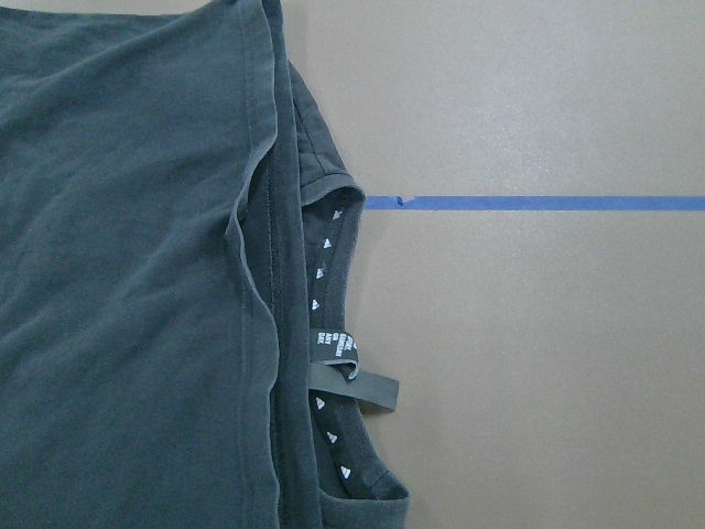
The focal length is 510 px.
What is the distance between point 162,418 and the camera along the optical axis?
27.8 centimetres

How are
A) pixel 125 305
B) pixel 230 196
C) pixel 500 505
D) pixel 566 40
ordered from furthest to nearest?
pixel 566 40 → pixel 230 196 → pixel 125 305 → pixel 500 505

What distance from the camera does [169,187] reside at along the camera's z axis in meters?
0.337

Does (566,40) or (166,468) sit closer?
(166,468)

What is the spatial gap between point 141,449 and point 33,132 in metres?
0.233

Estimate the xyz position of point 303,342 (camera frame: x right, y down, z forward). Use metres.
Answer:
(-0.029, 0.045, 0.289)

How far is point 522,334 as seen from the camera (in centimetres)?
29.2

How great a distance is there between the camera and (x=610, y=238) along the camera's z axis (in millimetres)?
312

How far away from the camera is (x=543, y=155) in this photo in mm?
338

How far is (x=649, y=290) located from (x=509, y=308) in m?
0.082

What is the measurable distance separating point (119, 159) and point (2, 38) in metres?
0.160

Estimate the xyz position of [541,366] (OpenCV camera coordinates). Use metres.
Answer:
(0.105, 0.058, 0.285)

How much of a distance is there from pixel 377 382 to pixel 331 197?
0.402ft

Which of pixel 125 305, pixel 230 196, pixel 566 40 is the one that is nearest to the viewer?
pixel 125 305

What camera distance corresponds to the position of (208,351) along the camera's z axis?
290 mm

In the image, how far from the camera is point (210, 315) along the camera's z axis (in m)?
0.298

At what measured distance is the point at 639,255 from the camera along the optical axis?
0.307m

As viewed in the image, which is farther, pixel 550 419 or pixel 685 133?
pixel 685 133

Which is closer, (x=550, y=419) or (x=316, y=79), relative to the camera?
(x=550, y=419)

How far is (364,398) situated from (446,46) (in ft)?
0.872

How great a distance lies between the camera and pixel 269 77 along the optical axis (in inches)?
14.28

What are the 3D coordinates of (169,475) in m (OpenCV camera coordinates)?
(-0.097, 0.112, 0.267)

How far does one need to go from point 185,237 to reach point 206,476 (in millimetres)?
140
